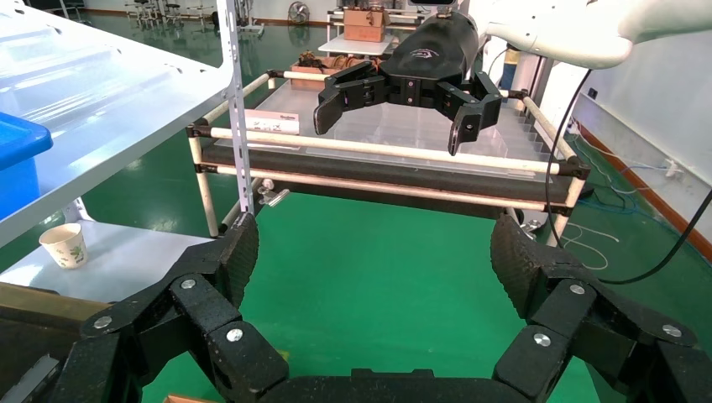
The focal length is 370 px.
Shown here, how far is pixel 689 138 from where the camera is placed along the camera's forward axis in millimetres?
2211

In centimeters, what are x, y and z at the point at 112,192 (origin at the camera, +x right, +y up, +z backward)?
(-160.3, 8.7, -237.4)

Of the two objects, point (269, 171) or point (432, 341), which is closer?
point (432, 341)

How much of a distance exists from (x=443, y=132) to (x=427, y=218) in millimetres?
499

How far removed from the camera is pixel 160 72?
607 mm

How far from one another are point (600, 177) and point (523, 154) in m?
2.19

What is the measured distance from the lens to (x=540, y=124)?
1.28 m

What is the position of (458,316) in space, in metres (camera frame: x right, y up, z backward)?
(0.164, -0.177, -0.585)

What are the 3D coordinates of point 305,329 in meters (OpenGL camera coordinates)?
(-0.078, -0.186, -0.549)

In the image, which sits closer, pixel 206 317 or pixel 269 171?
pixel 206 317

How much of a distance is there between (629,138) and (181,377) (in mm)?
3313

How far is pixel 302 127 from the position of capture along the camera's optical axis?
1.13 metres

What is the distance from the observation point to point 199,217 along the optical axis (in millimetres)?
2213

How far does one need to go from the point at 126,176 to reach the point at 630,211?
345.7cm

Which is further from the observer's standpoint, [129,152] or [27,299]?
[27,299]

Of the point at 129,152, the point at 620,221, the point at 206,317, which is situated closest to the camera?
the point at 206,317

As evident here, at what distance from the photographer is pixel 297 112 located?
1.30 m

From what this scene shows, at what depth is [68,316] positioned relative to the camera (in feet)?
2.01

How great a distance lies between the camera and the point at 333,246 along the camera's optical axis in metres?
0.71

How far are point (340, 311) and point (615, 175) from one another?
10.058 feet

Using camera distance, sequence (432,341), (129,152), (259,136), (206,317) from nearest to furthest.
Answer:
(206,317)
(129,152)
(432,341)
(259,136)

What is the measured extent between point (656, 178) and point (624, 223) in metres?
0.46

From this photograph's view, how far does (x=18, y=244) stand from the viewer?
1826 mm
